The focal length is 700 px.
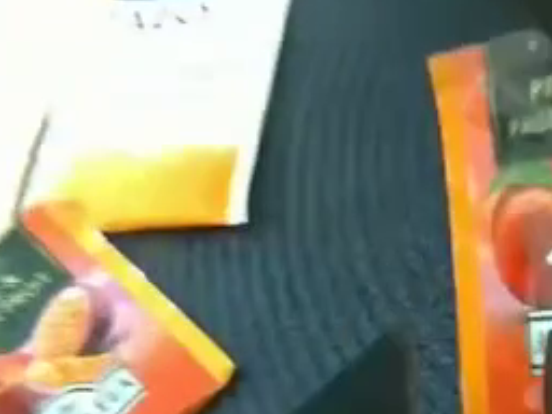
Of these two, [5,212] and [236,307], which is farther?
[5,212]

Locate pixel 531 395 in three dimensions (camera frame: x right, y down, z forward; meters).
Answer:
(0.047, 0.035, 0.121)

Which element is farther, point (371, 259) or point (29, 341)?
point (29, 341)

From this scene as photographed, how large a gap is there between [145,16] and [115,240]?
0.253 ft

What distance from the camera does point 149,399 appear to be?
0.16 metres

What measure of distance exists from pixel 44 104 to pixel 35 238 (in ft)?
0.18

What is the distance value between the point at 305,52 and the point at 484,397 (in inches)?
4.31

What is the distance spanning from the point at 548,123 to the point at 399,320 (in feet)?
0.17

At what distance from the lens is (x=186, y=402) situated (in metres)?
0.15

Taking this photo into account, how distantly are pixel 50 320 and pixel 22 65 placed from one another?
0.10 m

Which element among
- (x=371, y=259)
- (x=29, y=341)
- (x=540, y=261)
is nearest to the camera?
(x=540, y=261)

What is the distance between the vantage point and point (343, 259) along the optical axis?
15.9 cm

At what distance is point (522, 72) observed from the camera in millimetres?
131

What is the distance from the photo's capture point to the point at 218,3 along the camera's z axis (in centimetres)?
22.0

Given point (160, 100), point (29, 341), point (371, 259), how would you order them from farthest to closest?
point (160, 100) > point (29, 341) > point (371, 259)

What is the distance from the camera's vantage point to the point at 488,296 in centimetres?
13.0

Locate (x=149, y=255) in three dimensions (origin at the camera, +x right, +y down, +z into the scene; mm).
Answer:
(-30, 12, 182)

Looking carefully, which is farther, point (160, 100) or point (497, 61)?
point (160, 100)

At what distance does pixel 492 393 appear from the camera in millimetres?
126

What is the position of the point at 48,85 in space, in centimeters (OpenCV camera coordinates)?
(-6.8, -3.7, 23.6)

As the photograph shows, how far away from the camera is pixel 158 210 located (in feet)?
0.61

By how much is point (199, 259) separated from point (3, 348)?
5.1cm

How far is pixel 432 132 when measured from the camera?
167 mm
